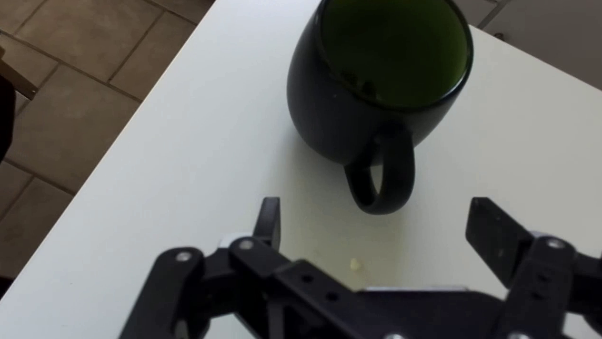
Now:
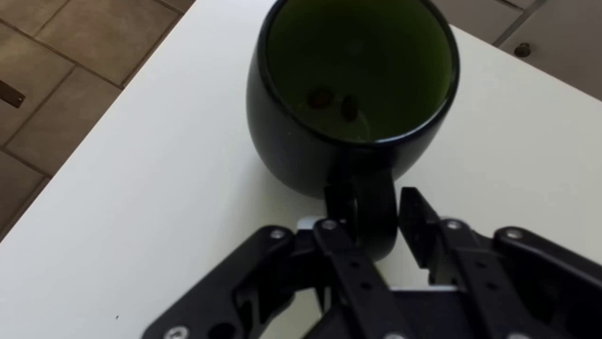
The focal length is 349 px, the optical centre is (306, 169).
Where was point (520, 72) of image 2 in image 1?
[506, 56]
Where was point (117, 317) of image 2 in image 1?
hidden
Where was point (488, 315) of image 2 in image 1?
on the gripper
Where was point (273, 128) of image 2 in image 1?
[324, 102]
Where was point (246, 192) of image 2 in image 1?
[281, 166]
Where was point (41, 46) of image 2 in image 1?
[22, 44]
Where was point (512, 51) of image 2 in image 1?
hidden
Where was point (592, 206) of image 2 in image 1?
[569, 168]
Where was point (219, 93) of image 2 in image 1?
[249, 80]
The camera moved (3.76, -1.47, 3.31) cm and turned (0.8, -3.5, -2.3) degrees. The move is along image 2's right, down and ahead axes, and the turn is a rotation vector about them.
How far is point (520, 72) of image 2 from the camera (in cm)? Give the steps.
Same point in image 1: (506, 56)
Lens distortion: small
Without the rotation = (506, 56) rotated by (-0.8, 3.5, 2.3) degrees = (539, 66)
Disparity in x = 539 - 520 = 19 px
Pixels from centre = 539 - 306 = 233 px
Depth = (focal length * move right - pixels from centre * move ahead) / disparity = (349 * 3.76 - 233 * 3.31) / 19 = (1312.24 - 771.23) / 19 = 541.01 / 19 = 28.5 cm
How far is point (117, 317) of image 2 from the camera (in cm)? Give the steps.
Same point in image 1: hidden, so can't triangulate
Depth by eye ~ 21.2 cm
